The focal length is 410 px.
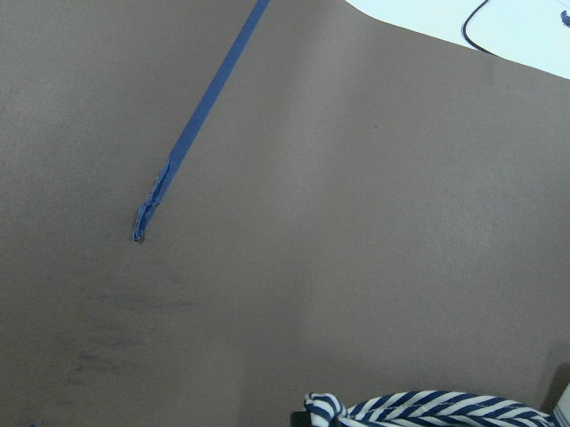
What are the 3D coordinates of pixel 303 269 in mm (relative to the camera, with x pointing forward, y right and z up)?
(250, 11, -32)

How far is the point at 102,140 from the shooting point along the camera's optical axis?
0.277 meters

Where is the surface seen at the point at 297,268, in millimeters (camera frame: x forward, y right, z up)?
(250, 8, -32)

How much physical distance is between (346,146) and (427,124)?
0.068m

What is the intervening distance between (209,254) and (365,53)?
0.697 ft

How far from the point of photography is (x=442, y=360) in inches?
9.18

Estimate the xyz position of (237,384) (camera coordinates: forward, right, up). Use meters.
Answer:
(0.217, -0.025, -0.088)

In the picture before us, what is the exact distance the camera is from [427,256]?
26.2 cm

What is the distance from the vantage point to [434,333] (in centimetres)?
24.0

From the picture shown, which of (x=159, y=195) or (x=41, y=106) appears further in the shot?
(x=41, y=106)

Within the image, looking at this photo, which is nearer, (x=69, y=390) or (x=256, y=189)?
(x=69, y=390)

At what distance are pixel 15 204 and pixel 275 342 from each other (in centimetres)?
17.7

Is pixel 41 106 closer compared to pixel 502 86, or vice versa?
pixel 41 106

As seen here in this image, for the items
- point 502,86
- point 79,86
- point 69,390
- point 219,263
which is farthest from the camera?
point 502,86

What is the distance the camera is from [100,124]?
0.929ft

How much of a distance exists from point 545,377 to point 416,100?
207 mm

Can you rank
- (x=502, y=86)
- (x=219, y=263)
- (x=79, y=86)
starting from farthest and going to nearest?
(x=502, y=86)
(x=79, y=86)
(x=219, y=263)

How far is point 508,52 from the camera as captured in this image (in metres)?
0.528

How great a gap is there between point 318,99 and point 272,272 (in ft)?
0.467

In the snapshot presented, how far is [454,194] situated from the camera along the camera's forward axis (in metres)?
0.286

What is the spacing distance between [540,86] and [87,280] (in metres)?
0.371

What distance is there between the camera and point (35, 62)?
0.302 m

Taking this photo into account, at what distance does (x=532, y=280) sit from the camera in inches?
10.29
